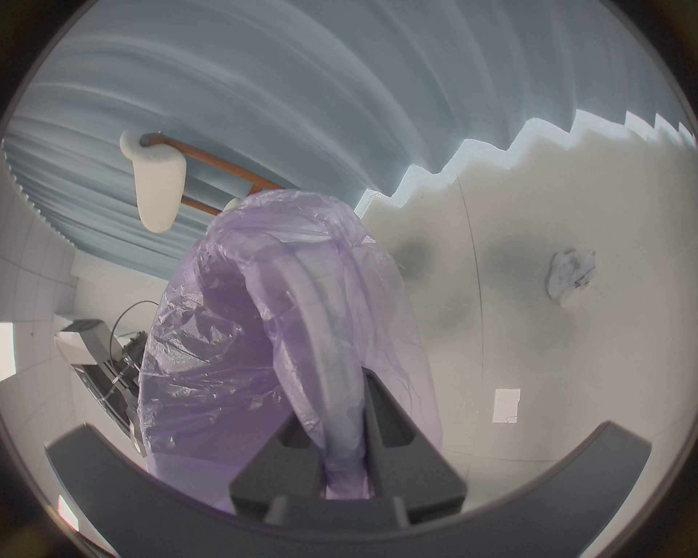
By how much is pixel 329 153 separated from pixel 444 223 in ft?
1.33

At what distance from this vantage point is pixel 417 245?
516 millimetres

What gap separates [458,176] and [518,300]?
385 millimetres

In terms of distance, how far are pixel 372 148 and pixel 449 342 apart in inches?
21.76

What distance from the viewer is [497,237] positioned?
0.36 meters

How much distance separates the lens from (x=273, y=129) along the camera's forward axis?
1.440 feet

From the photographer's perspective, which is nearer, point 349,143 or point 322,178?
point 349,143

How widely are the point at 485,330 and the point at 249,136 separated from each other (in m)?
0.78

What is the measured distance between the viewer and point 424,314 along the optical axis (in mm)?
453

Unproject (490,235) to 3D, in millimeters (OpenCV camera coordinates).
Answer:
(341, -108, 377)

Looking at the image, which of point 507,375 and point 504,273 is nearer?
point 507,375

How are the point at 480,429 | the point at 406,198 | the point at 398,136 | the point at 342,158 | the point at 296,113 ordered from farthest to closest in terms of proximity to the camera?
the point at 406,198 → the point at 342,158 → the point at 398,136 → the point at 296,113 → the point at 480,429

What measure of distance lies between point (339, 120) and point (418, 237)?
0.39 metres

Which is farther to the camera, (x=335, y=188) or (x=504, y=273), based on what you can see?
(x=335, y=188)

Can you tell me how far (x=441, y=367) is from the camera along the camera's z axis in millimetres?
386

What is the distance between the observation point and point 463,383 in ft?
1.11

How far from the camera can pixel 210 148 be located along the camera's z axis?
0.38 metres

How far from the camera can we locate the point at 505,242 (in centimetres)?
34.8

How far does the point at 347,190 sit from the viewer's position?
666 millimetres

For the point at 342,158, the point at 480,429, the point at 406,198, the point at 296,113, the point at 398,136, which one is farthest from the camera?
the point at 406,198

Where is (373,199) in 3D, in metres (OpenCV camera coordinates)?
(0.101, -0.318, 0.700)

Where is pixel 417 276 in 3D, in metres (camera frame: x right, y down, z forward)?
(0.191, -0.011, 0.494)

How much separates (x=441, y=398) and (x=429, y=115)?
0.67 metres
